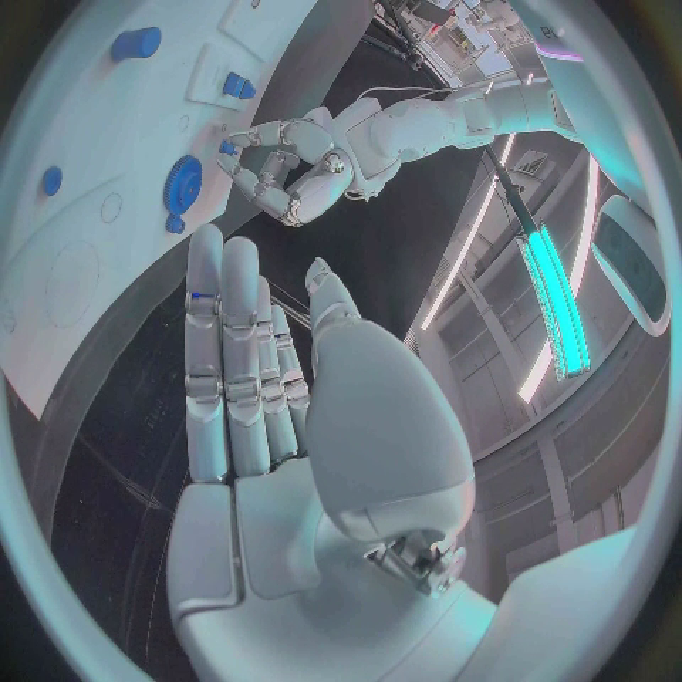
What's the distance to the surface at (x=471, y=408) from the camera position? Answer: 222cm
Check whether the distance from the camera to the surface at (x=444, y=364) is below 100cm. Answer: Nope
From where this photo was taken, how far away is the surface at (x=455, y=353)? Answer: 265cm
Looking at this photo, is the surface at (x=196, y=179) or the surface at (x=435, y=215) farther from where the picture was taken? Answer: The surface at (x=435, y=215)
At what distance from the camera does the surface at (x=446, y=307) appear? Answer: 290cm
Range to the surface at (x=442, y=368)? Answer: 241cm
